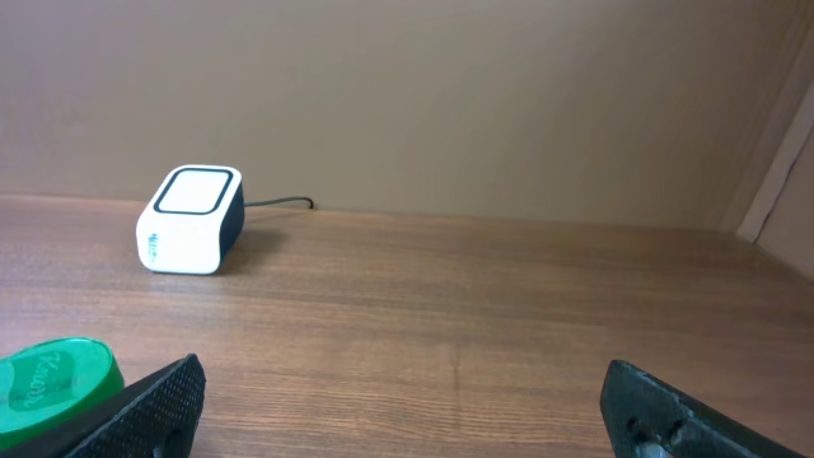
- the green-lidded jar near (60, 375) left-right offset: Left 18 centimetres.
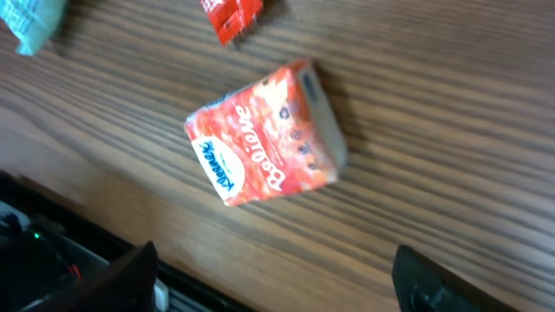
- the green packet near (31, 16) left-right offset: Left 14 centimetres.
